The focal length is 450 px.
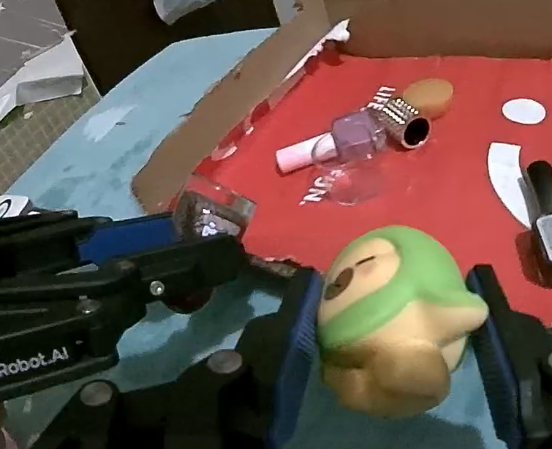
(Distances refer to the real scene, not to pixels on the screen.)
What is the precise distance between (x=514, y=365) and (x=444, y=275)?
0.027 metres

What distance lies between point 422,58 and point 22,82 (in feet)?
3.037

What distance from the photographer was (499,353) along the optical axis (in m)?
0.080

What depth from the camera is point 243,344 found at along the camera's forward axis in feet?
0.308

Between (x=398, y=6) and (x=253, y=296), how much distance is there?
0.274m

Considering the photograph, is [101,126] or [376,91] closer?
[376,91]

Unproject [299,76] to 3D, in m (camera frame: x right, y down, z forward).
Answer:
(0.018, -0.131, 0.384)

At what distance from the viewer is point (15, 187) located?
1.715ft

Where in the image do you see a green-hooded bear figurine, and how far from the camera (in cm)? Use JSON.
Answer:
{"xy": [391, 316], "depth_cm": 9.1}

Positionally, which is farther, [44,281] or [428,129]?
[428,129]

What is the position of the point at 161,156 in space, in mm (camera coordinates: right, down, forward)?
(-77, -42, 289)

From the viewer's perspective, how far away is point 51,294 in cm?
12.3

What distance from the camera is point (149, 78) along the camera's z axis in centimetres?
59.6

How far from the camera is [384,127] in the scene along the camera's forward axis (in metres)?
0.291

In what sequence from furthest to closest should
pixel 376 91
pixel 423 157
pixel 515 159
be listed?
pixel 376 91 > pixel 423 157 > pixel 515 159

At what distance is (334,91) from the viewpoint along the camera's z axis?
0.378 metres

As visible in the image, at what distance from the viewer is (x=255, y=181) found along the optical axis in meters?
0.327

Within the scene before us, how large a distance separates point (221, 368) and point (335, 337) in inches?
1.07
